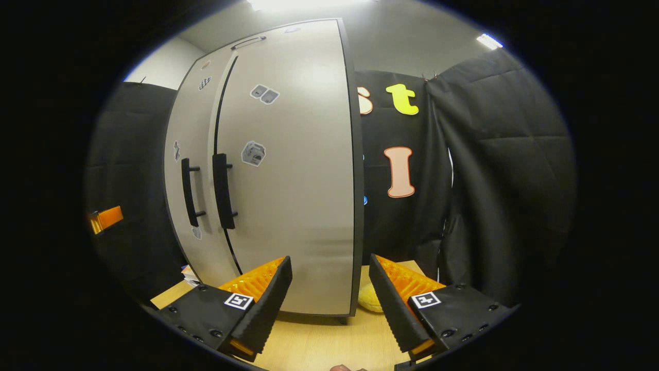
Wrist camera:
**Looking at this photo, what's the depth of point (400, 148)?**
81 cm

**Which of point (432, 240) and point (451, 112) is at the front, depth-wise?**
Point (451, 112)

**the depth at point (417, 163)?**
84 cm

**Between point (451, 112) and point (432, 240), what's the distance?**
88 cm

